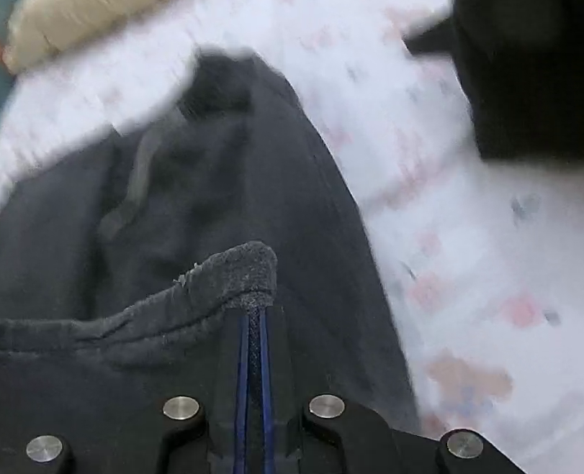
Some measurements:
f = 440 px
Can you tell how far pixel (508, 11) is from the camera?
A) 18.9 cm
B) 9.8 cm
A

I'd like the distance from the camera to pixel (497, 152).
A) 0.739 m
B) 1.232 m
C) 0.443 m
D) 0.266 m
D

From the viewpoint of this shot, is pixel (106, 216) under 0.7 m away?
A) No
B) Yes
B

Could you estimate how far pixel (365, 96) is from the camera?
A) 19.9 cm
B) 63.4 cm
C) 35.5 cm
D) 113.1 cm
C

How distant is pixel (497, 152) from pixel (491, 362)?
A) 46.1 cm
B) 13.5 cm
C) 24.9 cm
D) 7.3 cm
B

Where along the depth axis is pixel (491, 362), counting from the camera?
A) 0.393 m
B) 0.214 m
B

